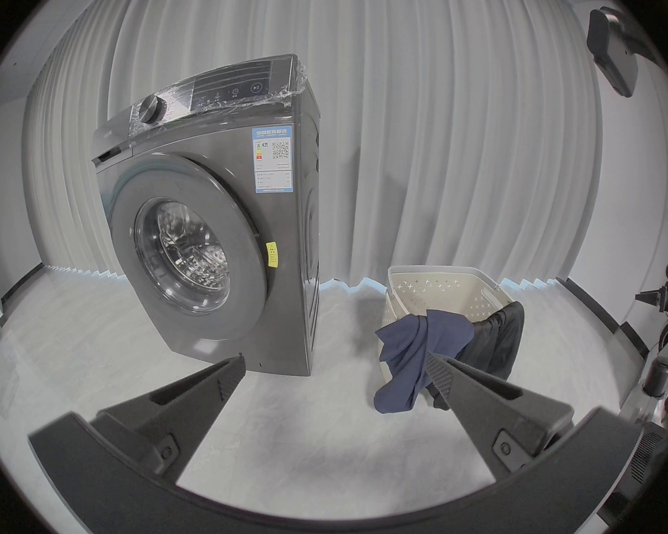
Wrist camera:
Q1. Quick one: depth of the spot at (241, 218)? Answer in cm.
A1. 29.6 cm

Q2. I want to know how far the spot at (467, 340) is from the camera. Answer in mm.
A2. 392 mm

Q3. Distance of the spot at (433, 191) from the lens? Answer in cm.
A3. 83.0 cm

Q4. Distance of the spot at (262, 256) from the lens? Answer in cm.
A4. 34.4 cm

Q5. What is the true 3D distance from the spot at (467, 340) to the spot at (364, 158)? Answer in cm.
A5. 75.0 cm

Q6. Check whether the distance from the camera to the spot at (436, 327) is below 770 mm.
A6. yes

